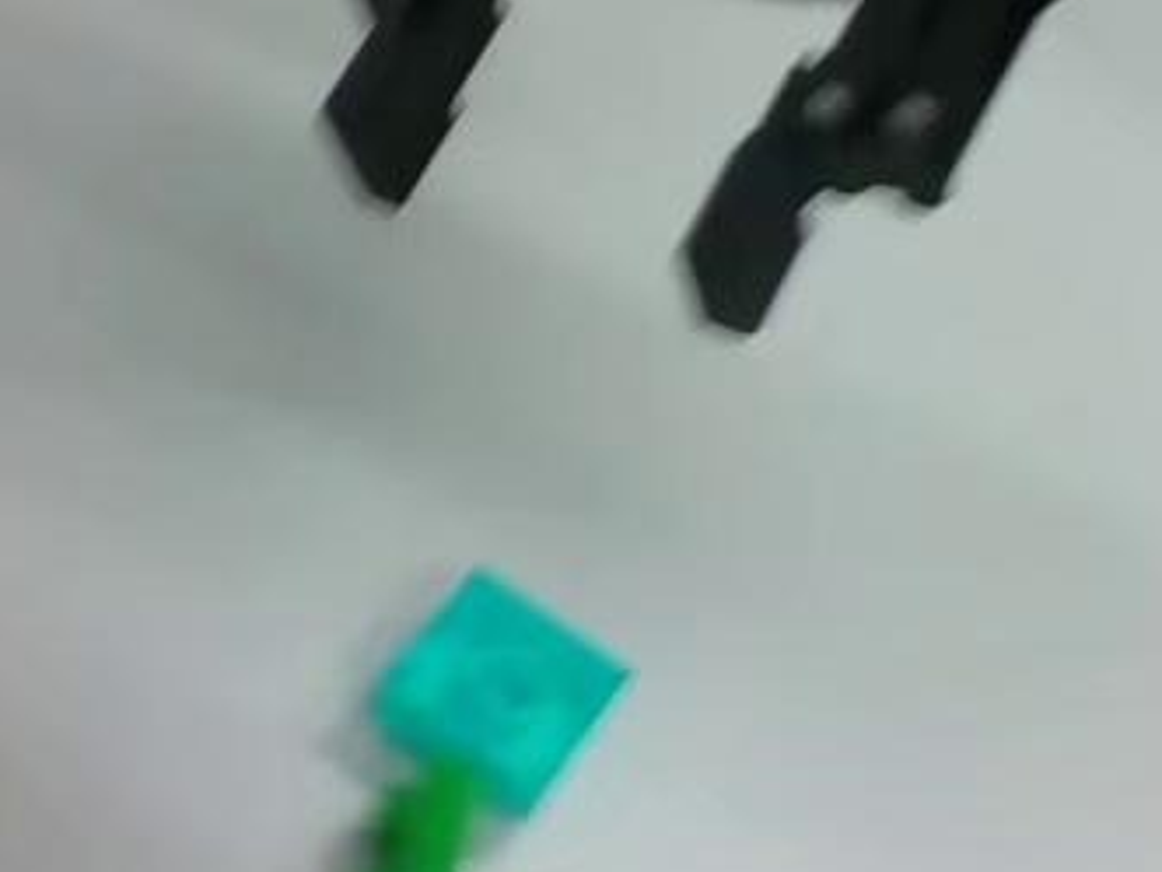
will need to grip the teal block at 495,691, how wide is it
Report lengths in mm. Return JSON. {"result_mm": 30}
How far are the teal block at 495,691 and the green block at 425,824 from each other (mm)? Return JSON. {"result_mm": 34}
